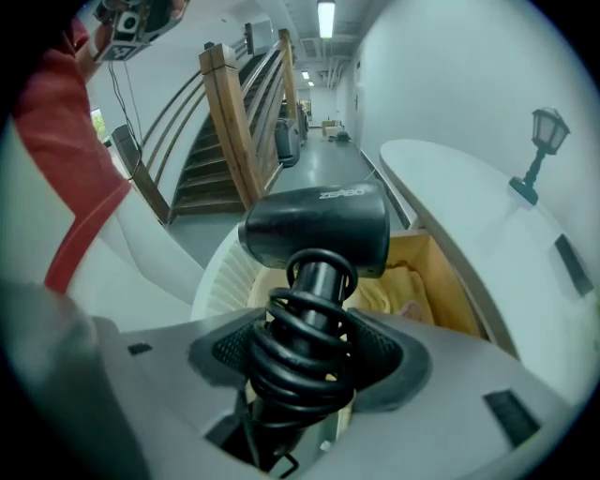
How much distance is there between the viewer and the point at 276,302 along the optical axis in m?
0.095

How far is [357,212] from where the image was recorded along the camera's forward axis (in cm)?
9.8

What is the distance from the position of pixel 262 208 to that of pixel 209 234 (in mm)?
1422

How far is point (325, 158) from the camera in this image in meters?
2.051

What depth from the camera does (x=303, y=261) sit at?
10.4cm

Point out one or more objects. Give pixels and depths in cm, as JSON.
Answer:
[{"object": "black hair dryer", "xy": [320, 230], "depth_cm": 10.3}, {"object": "yellow cloth", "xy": [389, 286], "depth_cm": 25.2}, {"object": "handle", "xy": [303, 352], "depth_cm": 7.4}, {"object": "drawer", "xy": [427, 280], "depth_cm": 22.6}]

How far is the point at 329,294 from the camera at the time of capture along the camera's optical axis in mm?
94

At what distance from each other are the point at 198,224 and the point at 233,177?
84.8 centimetres

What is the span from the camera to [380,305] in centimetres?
23.7

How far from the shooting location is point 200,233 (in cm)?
126.1

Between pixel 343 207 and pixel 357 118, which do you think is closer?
pixel 343 207

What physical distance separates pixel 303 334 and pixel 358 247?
0.228 feet

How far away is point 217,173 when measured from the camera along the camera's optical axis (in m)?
1.417

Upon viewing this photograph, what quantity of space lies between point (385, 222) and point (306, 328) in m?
0.089

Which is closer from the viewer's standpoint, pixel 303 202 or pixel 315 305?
pixel 315 305

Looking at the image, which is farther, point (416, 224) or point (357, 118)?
point (357, 118)

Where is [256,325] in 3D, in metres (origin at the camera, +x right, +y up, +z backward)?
(-0.031, -0.059, -0.083)

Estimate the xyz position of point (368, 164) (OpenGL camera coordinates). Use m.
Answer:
(0.924, 1.029, -1.748)
